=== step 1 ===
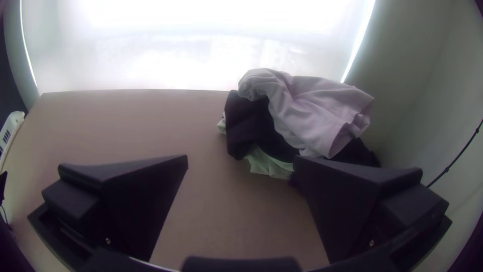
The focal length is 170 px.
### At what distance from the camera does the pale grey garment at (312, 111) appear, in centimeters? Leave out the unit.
28.5

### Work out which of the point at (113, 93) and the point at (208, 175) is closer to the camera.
point at (208, 175)

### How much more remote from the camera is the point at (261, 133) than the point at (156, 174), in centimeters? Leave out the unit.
23.9

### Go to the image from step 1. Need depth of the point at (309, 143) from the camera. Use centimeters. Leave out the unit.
24.2

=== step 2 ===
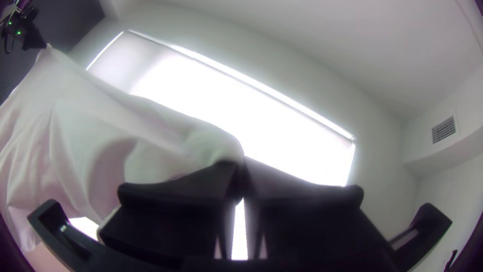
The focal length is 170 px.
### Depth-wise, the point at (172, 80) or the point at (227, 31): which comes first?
point at (172, 80)

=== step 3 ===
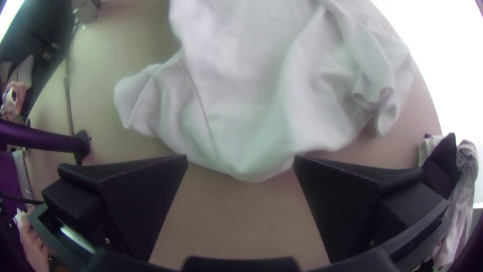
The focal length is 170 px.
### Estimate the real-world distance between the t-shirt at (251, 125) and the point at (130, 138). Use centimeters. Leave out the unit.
17.3

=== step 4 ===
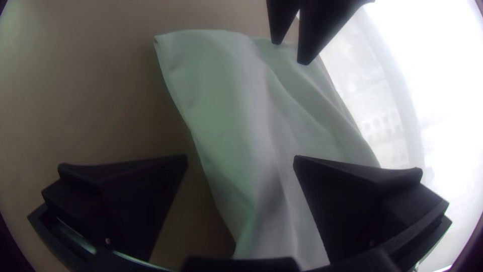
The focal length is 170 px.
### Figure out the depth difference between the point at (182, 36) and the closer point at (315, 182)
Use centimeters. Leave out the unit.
5.9

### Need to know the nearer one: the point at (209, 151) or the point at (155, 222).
point at (155, 222)

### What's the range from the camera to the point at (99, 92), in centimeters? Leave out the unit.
10.1

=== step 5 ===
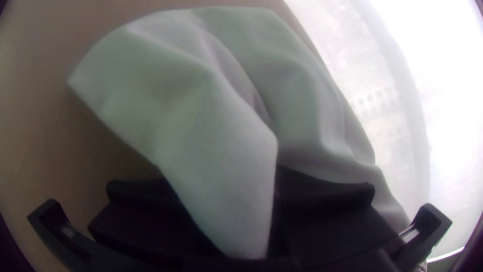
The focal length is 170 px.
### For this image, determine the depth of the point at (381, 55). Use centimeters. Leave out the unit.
31.6

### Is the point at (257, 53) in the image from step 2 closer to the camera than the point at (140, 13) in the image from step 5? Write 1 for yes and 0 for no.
0

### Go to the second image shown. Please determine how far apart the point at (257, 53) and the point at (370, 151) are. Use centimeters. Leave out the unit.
98.9

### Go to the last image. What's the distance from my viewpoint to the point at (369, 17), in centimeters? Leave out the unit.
30.6

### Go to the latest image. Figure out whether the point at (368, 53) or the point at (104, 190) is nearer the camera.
point at (104, 190)

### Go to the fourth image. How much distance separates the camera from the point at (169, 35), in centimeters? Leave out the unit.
13.7

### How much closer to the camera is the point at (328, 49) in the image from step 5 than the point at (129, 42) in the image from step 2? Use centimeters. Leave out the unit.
60.8

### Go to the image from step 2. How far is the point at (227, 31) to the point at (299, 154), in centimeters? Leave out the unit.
90.1

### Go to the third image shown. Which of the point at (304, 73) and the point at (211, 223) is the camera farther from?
point at (304, 73)

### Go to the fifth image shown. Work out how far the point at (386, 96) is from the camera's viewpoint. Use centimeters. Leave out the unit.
32.8

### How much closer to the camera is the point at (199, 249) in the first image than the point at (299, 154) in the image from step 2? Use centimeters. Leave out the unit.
60.0

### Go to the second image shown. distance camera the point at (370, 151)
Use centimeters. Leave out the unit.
89.1

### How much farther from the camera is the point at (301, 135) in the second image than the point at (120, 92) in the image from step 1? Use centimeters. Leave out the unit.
38.0

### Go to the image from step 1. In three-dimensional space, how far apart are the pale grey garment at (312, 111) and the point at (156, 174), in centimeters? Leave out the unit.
27.2

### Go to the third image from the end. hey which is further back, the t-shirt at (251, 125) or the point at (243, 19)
point at (243, 19)

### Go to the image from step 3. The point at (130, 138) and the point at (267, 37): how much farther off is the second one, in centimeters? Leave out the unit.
3.7

